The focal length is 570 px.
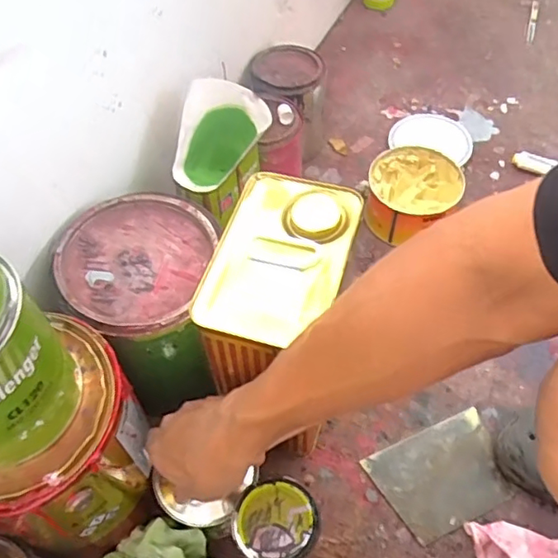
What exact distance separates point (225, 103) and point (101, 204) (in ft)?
0.61

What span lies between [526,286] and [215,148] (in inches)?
19.23

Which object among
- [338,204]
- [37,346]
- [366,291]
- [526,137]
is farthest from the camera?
[526,137]

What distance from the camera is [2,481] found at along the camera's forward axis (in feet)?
1.35

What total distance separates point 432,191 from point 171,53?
15.66 inches

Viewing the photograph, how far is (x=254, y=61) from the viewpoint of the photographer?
819 mm

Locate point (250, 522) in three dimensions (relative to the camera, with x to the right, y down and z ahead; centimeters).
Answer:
(-2.4, 20.9, 48.8)

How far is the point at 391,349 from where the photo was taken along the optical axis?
307 mm

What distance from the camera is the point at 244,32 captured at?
0.78 meters

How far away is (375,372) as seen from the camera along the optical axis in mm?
319

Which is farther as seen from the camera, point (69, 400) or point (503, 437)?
point (503, 437)

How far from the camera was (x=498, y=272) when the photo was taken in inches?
10.47

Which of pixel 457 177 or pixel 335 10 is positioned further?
pixel 335 10

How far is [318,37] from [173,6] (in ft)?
1.63

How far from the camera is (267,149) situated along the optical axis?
28.15 inches

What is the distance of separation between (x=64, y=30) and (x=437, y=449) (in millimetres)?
551

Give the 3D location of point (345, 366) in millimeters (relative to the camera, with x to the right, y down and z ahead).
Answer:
(38, 50, 330)

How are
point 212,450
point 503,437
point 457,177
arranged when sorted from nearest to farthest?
point 212,450
point 503,437
point 457,177

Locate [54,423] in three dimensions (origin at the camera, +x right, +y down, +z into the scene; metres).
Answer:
(-0.164, 0.106, 0.418)

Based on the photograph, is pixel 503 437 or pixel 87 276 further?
pixel 503 437

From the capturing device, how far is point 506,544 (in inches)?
20.85

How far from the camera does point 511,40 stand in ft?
3.49

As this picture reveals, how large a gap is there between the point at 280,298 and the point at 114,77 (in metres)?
0.30
